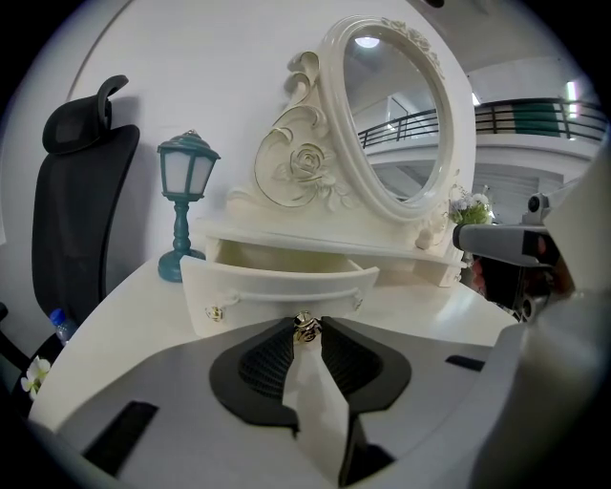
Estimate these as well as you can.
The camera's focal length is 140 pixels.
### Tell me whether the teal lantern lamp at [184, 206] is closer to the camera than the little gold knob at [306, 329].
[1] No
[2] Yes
1

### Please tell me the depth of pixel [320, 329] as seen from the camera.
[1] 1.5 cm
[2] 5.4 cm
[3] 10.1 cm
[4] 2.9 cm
3

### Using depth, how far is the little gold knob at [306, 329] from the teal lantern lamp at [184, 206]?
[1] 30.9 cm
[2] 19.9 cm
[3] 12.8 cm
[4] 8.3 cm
2

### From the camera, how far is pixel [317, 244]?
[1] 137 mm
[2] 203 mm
1

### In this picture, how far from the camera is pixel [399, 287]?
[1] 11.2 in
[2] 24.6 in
1

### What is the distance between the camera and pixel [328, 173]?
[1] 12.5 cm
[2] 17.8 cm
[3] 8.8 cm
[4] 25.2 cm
4

